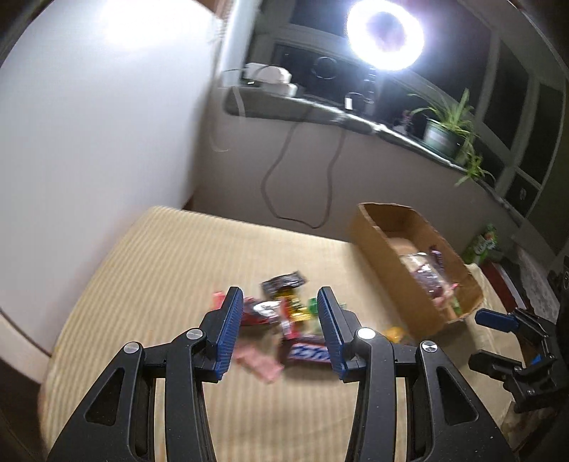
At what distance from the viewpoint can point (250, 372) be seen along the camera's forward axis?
0.572 feet

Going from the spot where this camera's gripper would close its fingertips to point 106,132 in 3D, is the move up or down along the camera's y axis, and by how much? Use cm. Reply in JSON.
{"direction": "up", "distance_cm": 16.5}

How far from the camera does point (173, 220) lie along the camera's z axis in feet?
1.012

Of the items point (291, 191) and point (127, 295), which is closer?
point (127, 295)

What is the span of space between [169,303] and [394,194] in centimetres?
67.9

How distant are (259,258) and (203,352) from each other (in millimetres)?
224

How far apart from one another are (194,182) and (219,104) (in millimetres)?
235

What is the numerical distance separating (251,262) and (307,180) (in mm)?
395

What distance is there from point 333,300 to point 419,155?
662mm

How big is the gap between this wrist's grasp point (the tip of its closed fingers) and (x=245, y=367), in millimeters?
106

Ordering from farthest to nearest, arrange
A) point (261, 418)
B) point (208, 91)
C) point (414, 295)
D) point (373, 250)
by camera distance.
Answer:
point (208, 91), point (373, 250), point (414, 295), point (261, 418)

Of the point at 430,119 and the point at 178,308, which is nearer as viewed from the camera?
the point at 178,308

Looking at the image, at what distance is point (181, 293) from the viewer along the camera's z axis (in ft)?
0.731

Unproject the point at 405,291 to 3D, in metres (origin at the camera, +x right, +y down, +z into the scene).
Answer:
(0.171, 0.075, 0.258)

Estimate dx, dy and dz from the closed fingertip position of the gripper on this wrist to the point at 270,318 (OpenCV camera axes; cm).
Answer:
(-0.9, 4.4, 6.9)

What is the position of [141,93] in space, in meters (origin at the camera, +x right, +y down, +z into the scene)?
(-0.205, -0.212, 0.223)

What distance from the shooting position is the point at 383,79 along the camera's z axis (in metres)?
0.951

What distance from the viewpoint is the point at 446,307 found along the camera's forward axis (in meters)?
0.279

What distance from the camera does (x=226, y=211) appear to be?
2.241 ft

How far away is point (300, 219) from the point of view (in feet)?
2.273

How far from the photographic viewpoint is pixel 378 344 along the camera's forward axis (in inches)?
2.66

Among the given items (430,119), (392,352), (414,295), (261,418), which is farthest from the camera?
(430,119)

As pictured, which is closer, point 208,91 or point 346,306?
point 346,306

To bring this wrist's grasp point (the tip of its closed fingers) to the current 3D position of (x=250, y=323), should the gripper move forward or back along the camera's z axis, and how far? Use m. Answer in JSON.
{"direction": "forward", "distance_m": 0.063}

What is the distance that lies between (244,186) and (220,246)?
369mm

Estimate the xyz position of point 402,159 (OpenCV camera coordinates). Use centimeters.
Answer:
(36.8, -23.3, 55.7)

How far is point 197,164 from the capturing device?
566 millimetres
